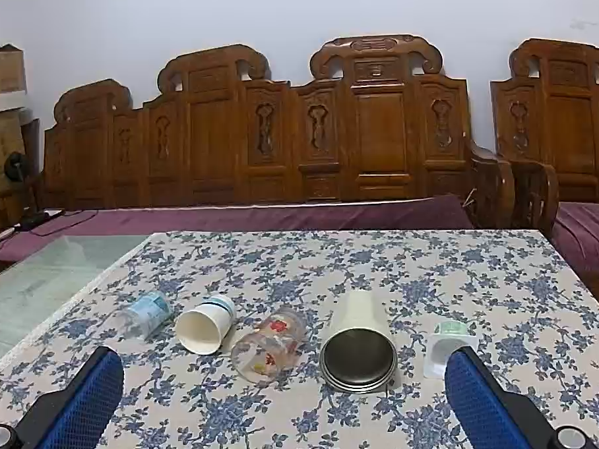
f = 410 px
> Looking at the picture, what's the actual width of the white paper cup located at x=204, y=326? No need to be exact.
62 mm
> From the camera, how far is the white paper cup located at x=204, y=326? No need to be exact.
553 mm
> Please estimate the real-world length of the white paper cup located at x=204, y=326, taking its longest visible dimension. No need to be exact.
95 mm
